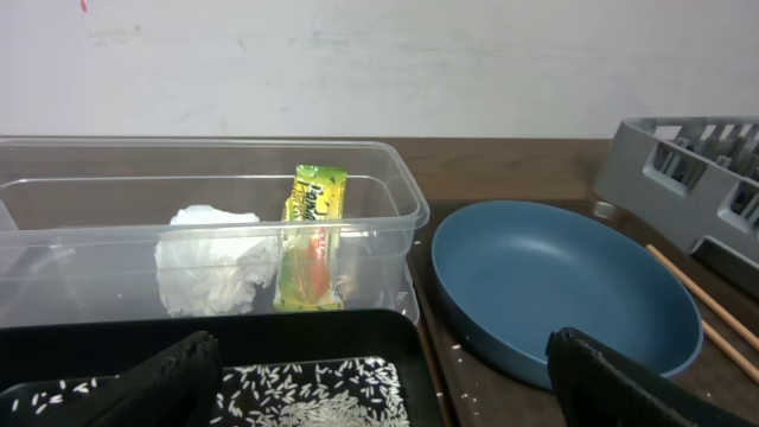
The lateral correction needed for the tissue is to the left.
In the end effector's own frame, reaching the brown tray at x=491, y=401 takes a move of 7.3cm right, 15.2cm down and 10.4cm forward.
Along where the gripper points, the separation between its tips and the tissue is 12.9cm.
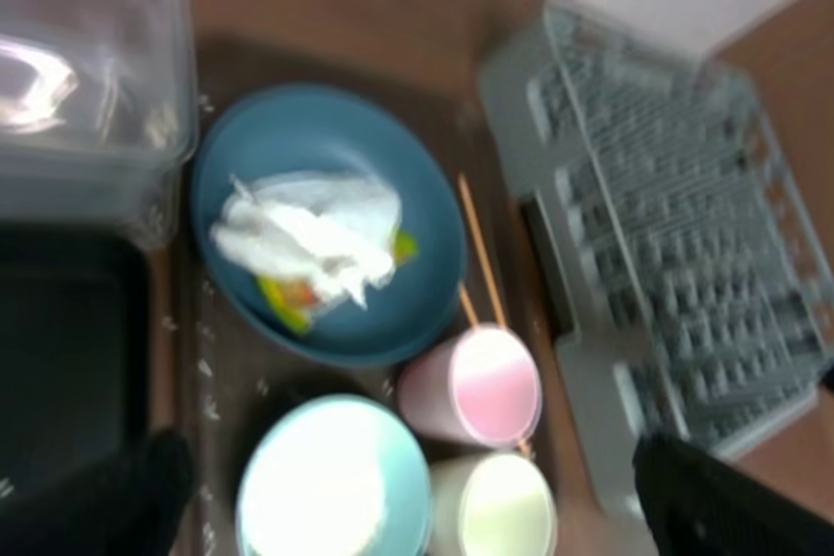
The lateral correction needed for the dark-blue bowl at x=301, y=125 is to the left.
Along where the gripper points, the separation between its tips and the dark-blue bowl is 31.3cm.
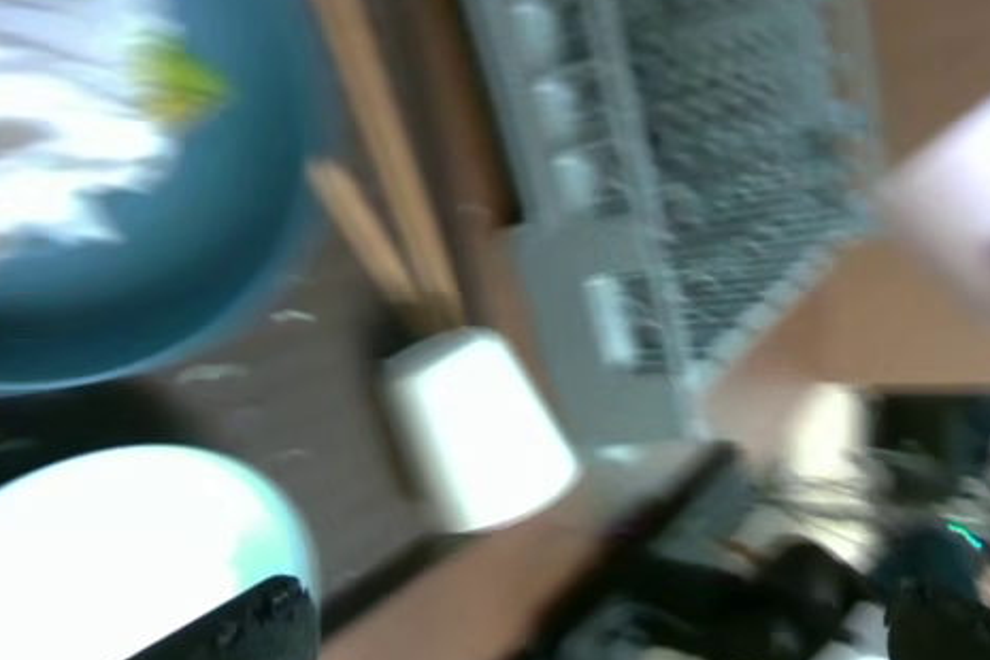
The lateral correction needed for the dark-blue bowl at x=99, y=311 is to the left.
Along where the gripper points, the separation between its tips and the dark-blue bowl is 14.7cm.
